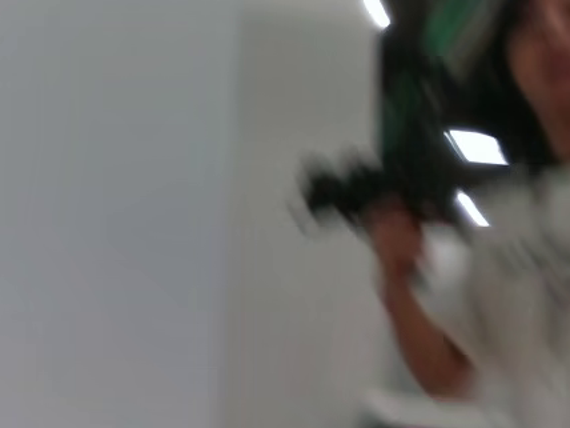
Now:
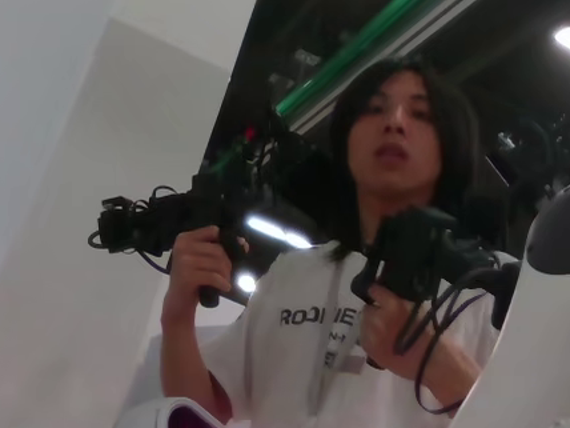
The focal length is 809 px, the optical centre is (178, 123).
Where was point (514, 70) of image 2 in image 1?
out of view
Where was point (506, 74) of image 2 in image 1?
out of view
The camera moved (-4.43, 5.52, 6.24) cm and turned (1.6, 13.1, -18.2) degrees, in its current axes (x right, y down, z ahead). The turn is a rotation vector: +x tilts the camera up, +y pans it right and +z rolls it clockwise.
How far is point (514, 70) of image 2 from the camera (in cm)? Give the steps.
In image 1: out of view, so can't triangulate
Depth by eye ≈ 340.9 cm
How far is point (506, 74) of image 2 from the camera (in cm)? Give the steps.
In image 1: out of view, so can't triangulate
Depth by eye ≈ 343.7 cm
